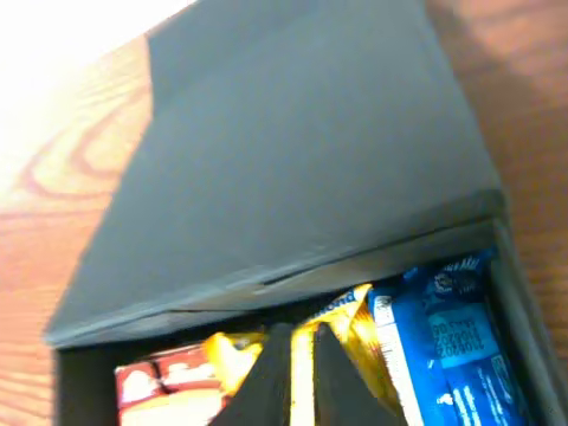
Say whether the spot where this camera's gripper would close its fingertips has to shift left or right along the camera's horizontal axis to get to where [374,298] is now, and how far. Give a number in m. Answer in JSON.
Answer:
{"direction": "right", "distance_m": 0.032}

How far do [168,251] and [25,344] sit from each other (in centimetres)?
25.9

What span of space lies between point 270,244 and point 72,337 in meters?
0.113

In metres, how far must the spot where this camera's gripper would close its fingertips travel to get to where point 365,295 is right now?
0.067

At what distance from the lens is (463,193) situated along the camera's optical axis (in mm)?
101

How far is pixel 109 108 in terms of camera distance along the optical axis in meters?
0.338

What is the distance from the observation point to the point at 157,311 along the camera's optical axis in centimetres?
15.3

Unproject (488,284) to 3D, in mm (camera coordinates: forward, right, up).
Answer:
(135, 74, -26)

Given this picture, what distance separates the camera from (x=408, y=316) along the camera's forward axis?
0.137 metres

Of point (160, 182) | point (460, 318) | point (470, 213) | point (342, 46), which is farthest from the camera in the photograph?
point (160, 182)

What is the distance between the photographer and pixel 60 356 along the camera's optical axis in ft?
0.617

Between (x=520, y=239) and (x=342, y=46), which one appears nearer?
(x=520, y=239)

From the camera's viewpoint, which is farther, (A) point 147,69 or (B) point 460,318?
(A) point 147,69

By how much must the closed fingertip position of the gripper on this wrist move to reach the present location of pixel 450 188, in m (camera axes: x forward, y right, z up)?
(0.009, 0.042, 0.041)

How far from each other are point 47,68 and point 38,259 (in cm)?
20.8

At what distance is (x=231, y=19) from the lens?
0.888 feet

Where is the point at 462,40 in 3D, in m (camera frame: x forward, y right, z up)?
(0.187, 0.089, 0.086)

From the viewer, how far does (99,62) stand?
0.362 meters

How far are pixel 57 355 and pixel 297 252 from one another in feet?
0.468

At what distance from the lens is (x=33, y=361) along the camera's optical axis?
32.3cm

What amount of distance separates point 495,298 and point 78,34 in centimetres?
42.2

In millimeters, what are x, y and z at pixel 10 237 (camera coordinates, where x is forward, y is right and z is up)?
(384, -268, -24)

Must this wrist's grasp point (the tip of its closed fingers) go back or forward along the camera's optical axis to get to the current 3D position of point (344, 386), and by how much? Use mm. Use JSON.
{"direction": "back", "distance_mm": 33}

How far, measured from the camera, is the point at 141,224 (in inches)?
7.59

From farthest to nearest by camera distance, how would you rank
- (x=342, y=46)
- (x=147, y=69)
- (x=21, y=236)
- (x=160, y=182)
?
(x=21, y=236) → (x=147, y=69) → (x=160, y=182) → (x=342, y=46)

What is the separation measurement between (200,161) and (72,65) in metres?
0.280

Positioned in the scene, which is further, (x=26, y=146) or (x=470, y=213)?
(x=26, y=146)
